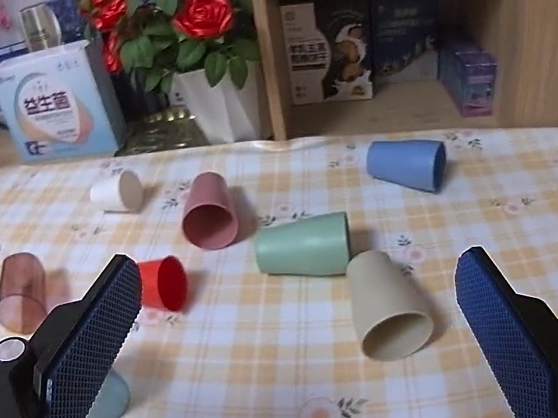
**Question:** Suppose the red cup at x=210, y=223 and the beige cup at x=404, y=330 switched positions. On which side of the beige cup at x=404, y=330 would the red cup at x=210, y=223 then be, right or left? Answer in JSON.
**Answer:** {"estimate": "right"}

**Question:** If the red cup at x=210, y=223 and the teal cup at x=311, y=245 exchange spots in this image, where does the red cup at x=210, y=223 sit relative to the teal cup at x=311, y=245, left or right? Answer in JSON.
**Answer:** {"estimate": "right"}

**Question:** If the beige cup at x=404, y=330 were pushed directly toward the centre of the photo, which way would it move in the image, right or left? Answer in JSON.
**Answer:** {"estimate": "left"}

